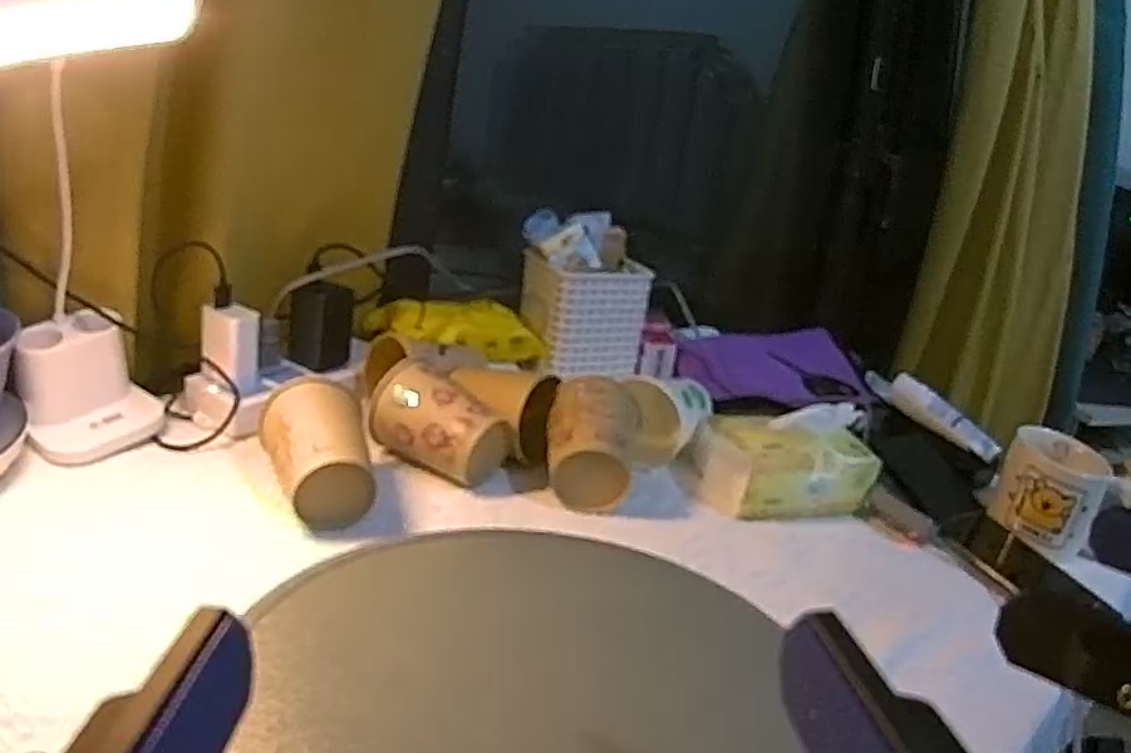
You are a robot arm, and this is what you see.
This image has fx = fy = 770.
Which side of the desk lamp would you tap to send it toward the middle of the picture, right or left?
left
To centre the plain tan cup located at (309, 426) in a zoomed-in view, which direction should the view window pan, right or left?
left
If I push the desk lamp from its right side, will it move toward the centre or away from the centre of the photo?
away from the centre
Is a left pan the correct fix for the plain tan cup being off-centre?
yes
